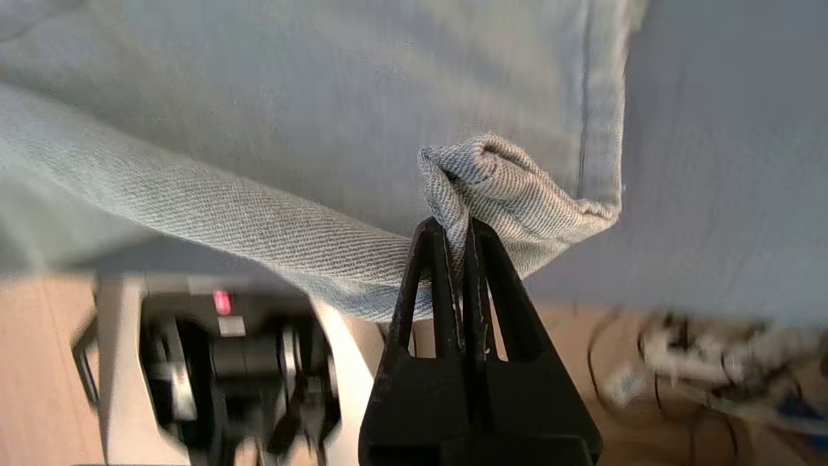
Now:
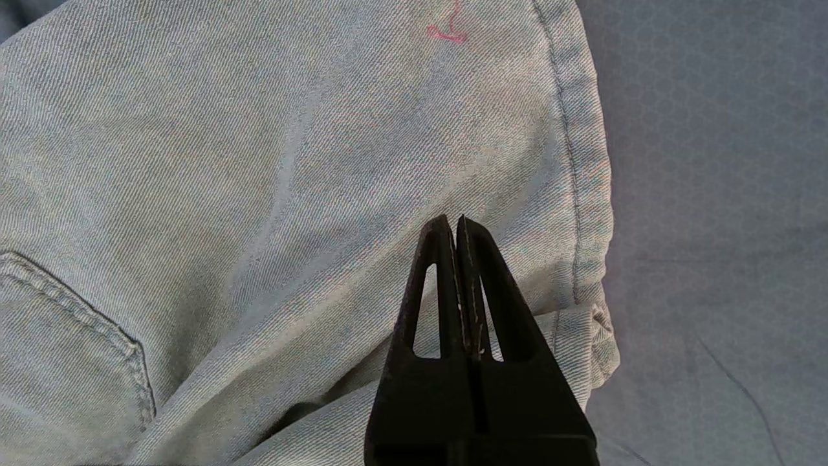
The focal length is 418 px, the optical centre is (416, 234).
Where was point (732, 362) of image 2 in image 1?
[721, 94]
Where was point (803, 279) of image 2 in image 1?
[800, 21]
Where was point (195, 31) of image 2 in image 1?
out of view
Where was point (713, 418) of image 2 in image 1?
[690, 148]
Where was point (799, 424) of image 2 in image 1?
[754, 169]
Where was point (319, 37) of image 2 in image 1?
out of view
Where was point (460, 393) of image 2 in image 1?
on the gripper
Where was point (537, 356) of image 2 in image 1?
on the gripper
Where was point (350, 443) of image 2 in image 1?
out of view
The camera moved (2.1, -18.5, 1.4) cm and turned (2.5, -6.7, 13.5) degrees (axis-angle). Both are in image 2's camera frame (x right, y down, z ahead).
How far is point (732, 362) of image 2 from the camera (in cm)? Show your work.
Match in image 1: (721, 94)
Lens distortion: small
Without the rotation = (721, 94) rotated by (-2.5, 6.7, -13.5) degrees = (752, 24)
Shift in y = 24 - 362 = -338 px
Pixels from centre = 24 - 234 = -210 px
Depth = (focal length * move down - pixels from centre * move ahead) / shift = (418 * (-18.5) - (-210) * 1.4) / (-338) = (-7733 - (-294)) / (-338) = -7439 / (-338) = 22.0 cm
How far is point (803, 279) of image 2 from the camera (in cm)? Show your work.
Match in image 1: (800, 21)
Lens distortion: small
Without the rotation = (800, 21) rotated by (-2.5, 6.7, -13.5) degrees = (821, -76)
Shift in y = -76 - 279 = -355 px
Pixels from centre = -76 - 234 = -310 px
Depth = (focal length * move down - pixels from centre * move ahead) / shift = (418 * (-18.5) - (-310) * 1.4) / (-355) = (-7733 - (-434)) / (-355) = -7299 / (-355) = 20.6 cm
